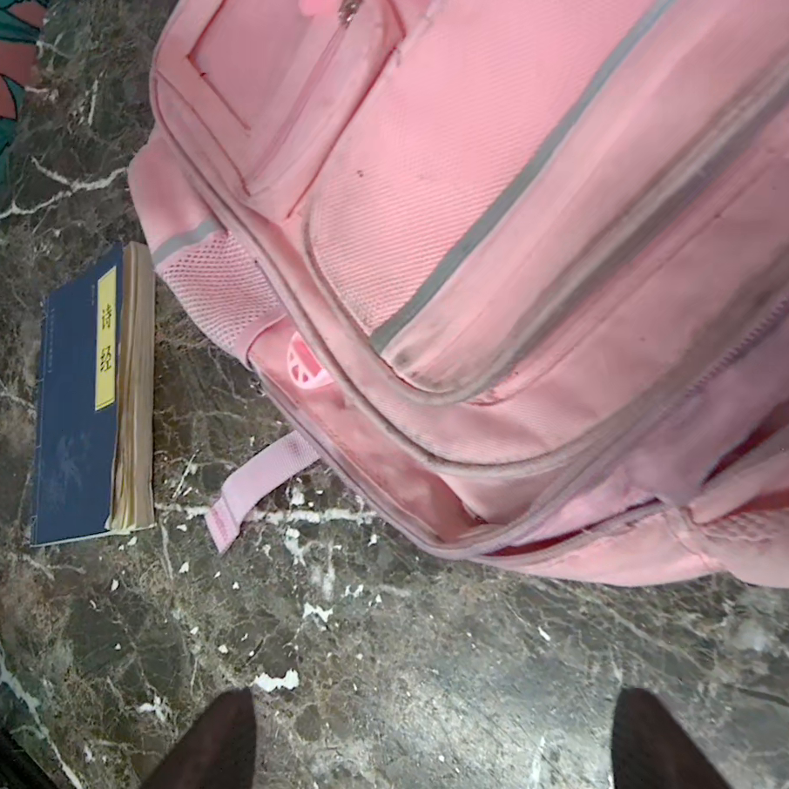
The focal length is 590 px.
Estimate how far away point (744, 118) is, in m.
0.178
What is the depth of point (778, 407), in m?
0.179
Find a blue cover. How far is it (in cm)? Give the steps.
Location: (77, 430)
Opposite edges: (73, 539), (83, 274)
Size in pixels = √((83 - 73)² + (539 - 274)²) = 265 px
Real size ≈ 18.3 cm
Distance = focal length · real size / size in pixels = 590 · 18.3 / 265 = 40.7 cm
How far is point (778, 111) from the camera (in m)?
0.177
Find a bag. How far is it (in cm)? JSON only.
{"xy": [629, 169], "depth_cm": 19.1}
